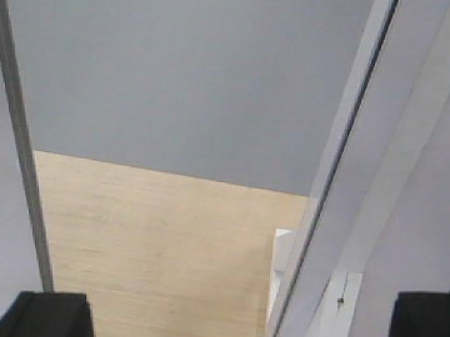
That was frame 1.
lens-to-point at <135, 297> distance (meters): 1.22
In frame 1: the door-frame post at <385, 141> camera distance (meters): 0.48
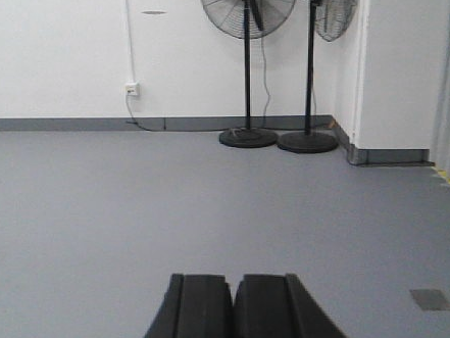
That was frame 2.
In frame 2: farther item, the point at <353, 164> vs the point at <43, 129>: point at <43, 129>
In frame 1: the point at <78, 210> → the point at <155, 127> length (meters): 0.33
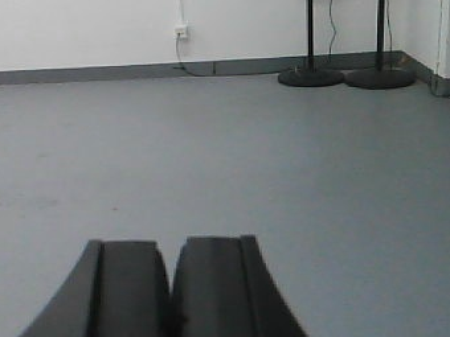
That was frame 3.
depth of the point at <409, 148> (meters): 2.77
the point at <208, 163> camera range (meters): 2.72
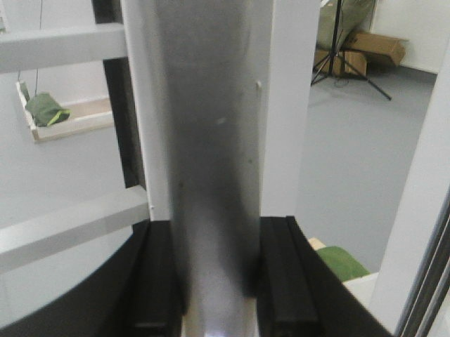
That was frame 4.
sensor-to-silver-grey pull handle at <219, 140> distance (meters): 0.09
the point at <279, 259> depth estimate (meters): 0.09
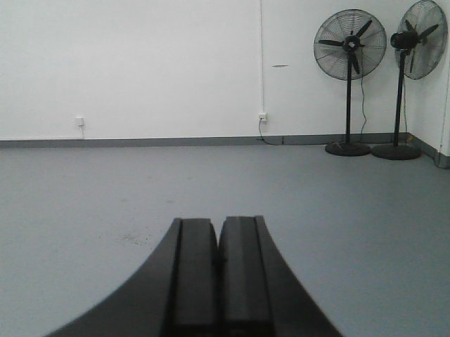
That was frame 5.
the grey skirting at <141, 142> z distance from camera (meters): 3.82
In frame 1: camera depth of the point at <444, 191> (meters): 0.53
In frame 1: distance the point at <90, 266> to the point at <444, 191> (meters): 0.88
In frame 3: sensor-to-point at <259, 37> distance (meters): 4.07
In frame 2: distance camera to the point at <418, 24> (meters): 2.59
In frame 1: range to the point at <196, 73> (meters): 1.74
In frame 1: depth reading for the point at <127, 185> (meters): 1.41
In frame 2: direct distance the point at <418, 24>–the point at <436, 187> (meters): 0.84
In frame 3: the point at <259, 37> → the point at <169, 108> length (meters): 0.93
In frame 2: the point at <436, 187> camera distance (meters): 2.55
